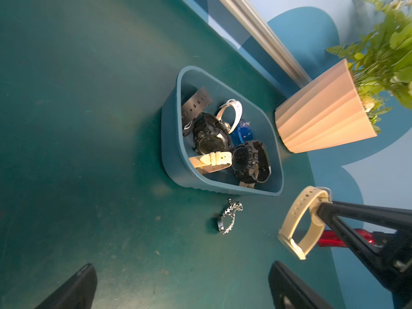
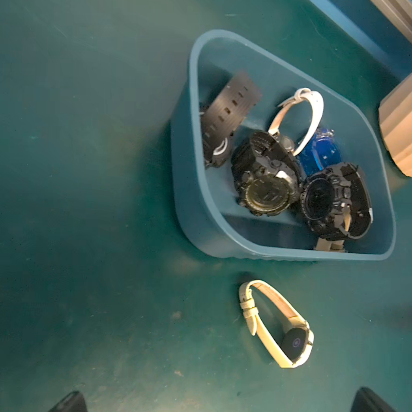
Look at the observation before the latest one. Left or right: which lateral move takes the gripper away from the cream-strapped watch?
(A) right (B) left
B
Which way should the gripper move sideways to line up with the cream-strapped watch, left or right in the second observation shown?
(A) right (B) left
A
